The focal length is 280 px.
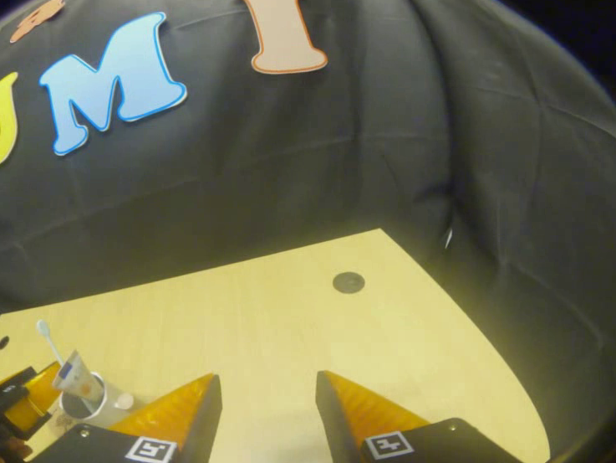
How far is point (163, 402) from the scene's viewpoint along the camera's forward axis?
0.285 feet

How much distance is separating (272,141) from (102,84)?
0.40 m

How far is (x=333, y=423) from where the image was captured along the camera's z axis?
9.0 centimetres

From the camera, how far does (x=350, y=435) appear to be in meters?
0.07

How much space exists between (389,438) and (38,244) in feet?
2.64

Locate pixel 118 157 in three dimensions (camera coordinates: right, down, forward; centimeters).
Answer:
(-37.4, -18.7, 42.7)

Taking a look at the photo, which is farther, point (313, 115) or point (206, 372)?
point (313, 115)

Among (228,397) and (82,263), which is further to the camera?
(82,263)

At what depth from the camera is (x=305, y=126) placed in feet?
1.65

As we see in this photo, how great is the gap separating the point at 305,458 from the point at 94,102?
2.471ft

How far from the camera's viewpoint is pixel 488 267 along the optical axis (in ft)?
1.80

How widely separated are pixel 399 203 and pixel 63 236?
829 millimetres

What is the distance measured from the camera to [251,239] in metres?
0.57

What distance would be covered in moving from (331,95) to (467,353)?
0.56 m

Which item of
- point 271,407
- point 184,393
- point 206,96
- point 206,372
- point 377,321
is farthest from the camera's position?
point 206,96

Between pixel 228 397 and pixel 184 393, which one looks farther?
pixel 228 397

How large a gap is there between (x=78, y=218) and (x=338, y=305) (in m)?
0.60

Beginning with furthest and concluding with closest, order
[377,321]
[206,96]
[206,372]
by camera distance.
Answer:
[206,96] → [377,321] → [206,372]

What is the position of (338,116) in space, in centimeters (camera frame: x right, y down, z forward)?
(7.2, -27.0, 51.0)

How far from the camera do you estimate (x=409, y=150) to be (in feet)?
1.89

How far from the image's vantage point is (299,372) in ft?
0.98

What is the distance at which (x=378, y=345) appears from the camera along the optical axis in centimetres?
33.0

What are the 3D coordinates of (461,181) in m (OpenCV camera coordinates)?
(0.389, -0.152, 0.585)
